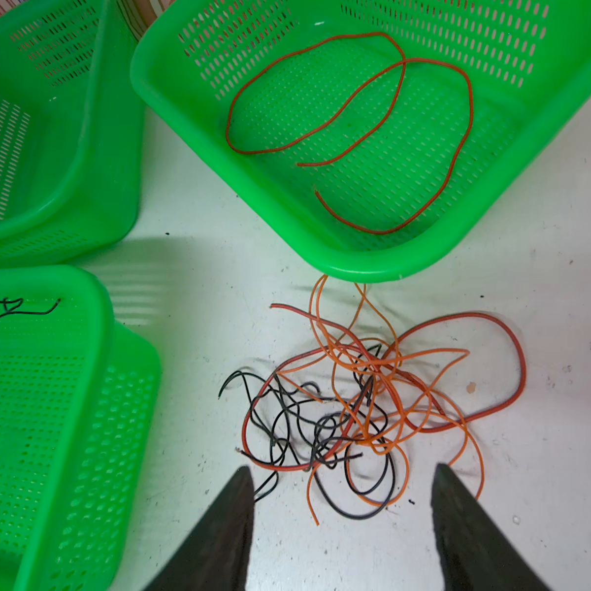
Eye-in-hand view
Holding the gripper in place, would the green perforated plastic tray near column 538, row 54 need a rightward shift to come in line with it?
No.

Horizontal position check: is the green basket near column 18, row 405 right or left of the green perforated plastic tray near column 538, row 54 in the image?
Left.

In the camera image, is the green basket near column 18, row 405 up or down from the green perforated plastic tray near column 538, row 54?
Down.

